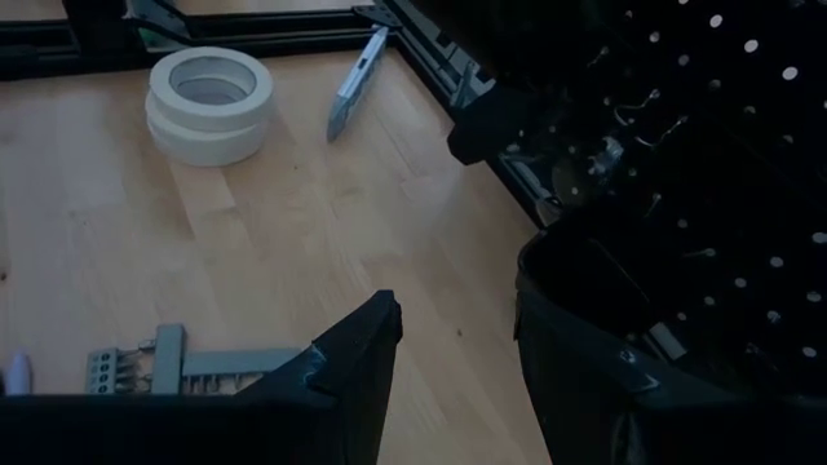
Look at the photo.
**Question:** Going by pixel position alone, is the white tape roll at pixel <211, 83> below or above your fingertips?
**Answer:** The white tape roll at pixel <211, 83> appears above the fingertips in the 2D image.

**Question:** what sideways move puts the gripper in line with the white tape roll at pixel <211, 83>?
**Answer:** Roughly 0.232 m to the left for the white tape roll at pixel <211, 83>.

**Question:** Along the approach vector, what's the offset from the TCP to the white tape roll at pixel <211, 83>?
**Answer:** 0.378 m from the fingertips.

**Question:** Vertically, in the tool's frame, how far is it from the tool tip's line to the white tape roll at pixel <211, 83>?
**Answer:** Looks like 0.050 m up.

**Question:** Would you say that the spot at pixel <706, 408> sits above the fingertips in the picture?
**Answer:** No.

